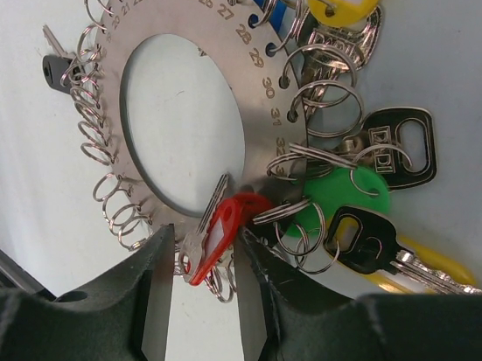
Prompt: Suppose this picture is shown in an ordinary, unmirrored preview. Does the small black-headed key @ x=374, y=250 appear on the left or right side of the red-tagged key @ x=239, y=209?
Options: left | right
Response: right

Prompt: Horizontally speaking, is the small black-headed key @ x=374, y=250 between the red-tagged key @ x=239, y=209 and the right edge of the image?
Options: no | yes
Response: yes

